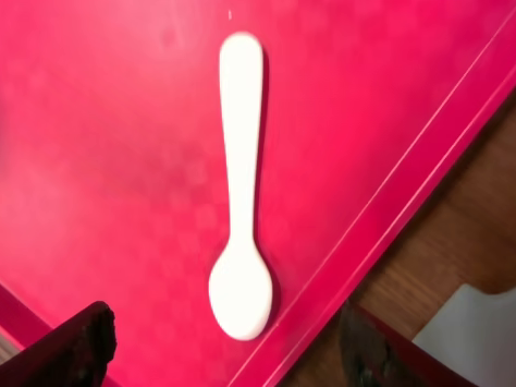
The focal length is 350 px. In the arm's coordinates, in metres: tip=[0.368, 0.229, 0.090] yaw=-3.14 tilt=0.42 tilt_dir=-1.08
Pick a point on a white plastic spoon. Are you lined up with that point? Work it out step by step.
White plastic spoon: pixel (242, 202)
Going straight down, the gripper lands at: (262, 244)
Offset right in the picture ≈ -0.010 m
Offset up in the picture ≈ 0.023 m
Picture right, in the arm's axes = (cos(yaw), sin(yaw)) = (cos(-3.14), sin(-3.14)) = (-1.000, -0.002)
Picture up, in the arm's axes = (-sin(yaw), cos(yaw)) = (0.002, -1.000)
Move = offset right × picture right + offset up × picture up = -0.010 × (-1.000, -0.002) + 0.023 × (0.002, -1.000) = (0.010, -0.023) m
New position = tip + move = (0.368, 0.229) + (0.010, -0.023) = (0.378, 0.206) m
Length of the move = √(0.010² + (-0.023)²) = 0.025 m
Lined up (within 0.02 m)? 0.025 ≥ 0.02, so no
